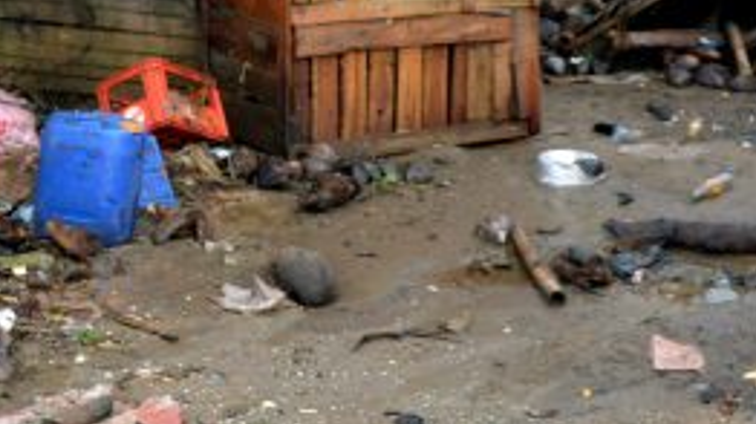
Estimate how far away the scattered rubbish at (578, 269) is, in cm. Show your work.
Endpoints: (551, 266), (610, 266)
Physical size ≈ 23.7 cm
Size in pixels = 610 - 551 = 59 px
Focal length ≈ 2070 px
Depth = focal length · physical size / size in pixels = 2070 · 23.7 / 59 = 831.5 cm
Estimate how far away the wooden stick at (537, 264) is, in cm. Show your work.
Endpoints: (508, 229), (562, 305)
Physical size ≈ 37.0 cm
Size in pixels = √((562 - 508)² + (305 - 229)²) = 93 px
Depth = focal length · physical size / size in pixels = 2070 · 37.0 / 93 = 823.5 cm
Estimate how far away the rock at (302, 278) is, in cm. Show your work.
Endpoints: (267, 276), (336, 276)
Physical size ≈ 27.6 cm
Size in pixels = 336 - 267 = 69 px
Depth = focal length · physical size / size in pixels = 2070 · 27.6 / 69 = 828.0 cm
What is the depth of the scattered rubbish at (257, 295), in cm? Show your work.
Endpoints: (219, 306), (284, 292)
Physical size ≈ 26.5 cm
Size in pixels = √((284 - 219)² + (306 - 292)²) = 66 px
Depth = focal length · physical size / size in pixels = 2070 · 26.5 / 66 = 831.1 cm
